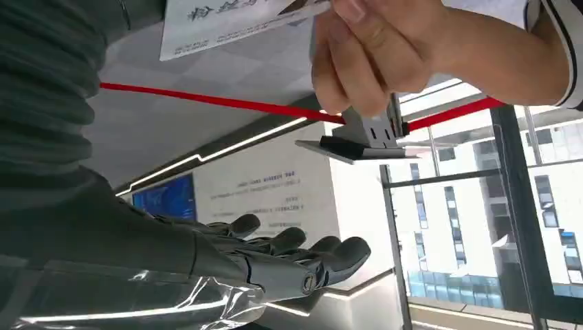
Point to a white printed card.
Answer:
(227,16)

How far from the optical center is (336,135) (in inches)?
49.42

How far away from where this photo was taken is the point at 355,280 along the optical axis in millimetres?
3076
